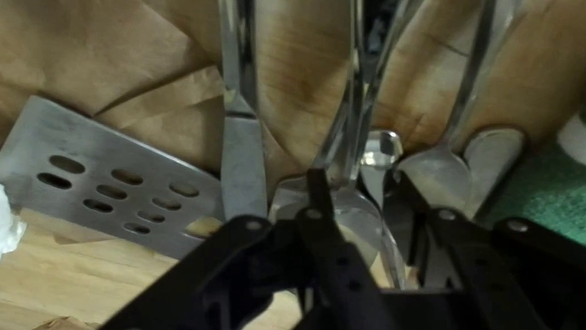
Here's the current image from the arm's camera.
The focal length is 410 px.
am i right that the surface at (48, 114) is further from camera than the metal spoon at (359, 214)
Return a boolean. Answer: false
How far back from the lens is the slotted turner at (90, 183)? Reply in plain English. Answer: Depth: 19.5 cm.
Estimate how far from the lens the surface at (426, 138) is. Reply in plain English. Answer: The camera is 16.8 cm from the surface at (426, 138).
Is the surface at (33, 166) nearer the camera than the surface at (243, 106), or is it the reverse? Reply in plain English. Answer: The surface at (243, 106), by the look of it.
Is it the surface at (493, 230) or the surface at (187, 86) that's closer to the camera? Reply in plain English. Answer: The surface at (493, 230) is in front.
depth of the surface at (481, 151)
Reply in plain English. Answer: It's 16.8 cm away.
